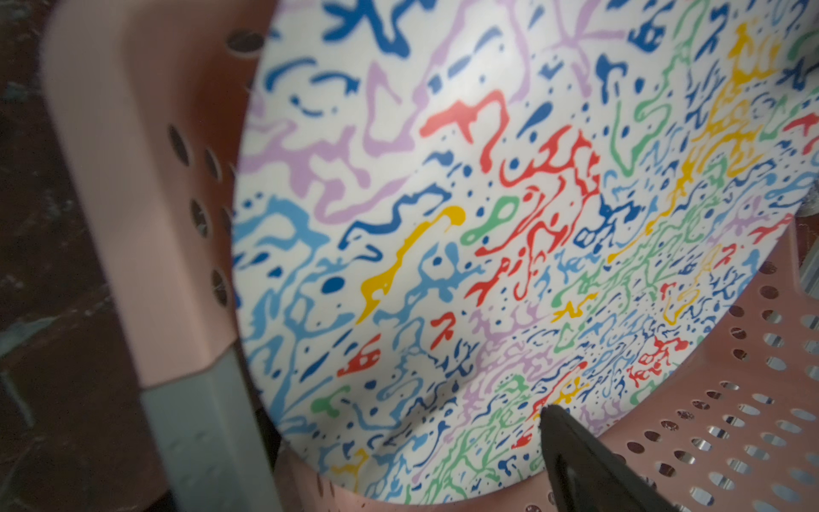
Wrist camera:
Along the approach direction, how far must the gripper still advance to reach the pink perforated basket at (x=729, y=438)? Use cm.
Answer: 3.6
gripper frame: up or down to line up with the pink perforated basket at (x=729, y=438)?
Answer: down
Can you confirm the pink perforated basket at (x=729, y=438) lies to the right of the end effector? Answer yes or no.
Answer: Yes.
